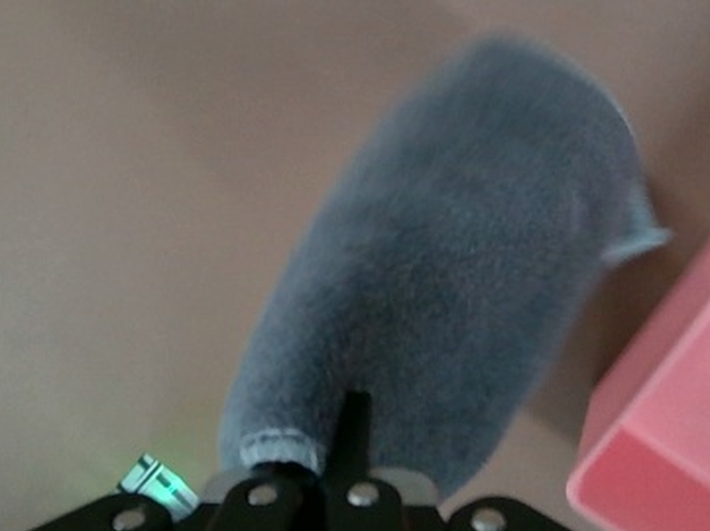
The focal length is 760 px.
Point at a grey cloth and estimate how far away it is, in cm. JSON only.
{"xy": [435, 284], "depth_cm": 17.1}
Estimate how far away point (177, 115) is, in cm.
56.7
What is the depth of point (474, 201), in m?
0.181
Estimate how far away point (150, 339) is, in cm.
61.7
